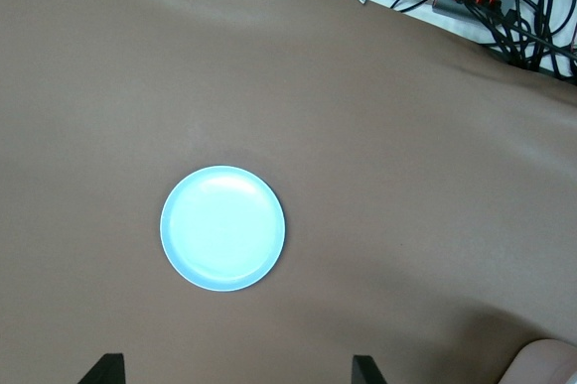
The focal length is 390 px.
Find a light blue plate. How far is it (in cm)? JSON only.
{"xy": [222, 224], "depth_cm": 57.7}
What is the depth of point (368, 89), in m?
0.556
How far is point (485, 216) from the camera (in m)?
0.557
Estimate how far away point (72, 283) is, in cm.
60.9
